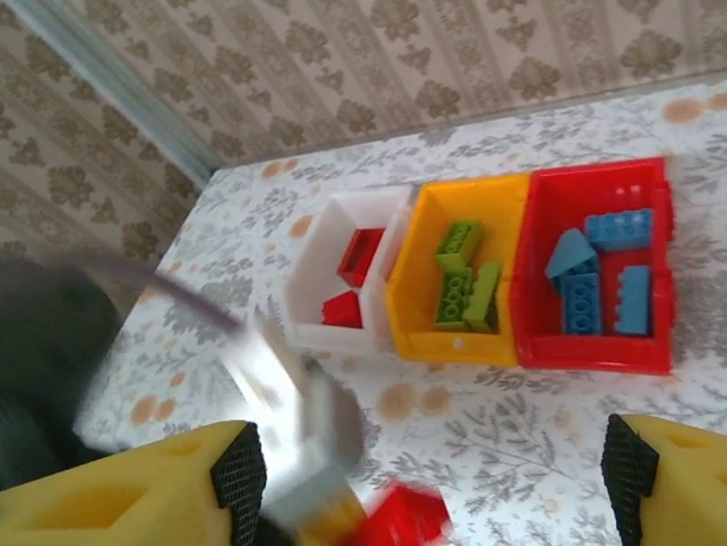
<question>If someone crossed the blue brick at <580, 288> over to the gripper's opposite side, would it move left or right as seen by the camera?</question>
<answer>left</answer>
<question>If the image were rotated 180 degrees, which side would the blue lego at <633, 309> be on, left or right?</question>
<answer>left</answer>
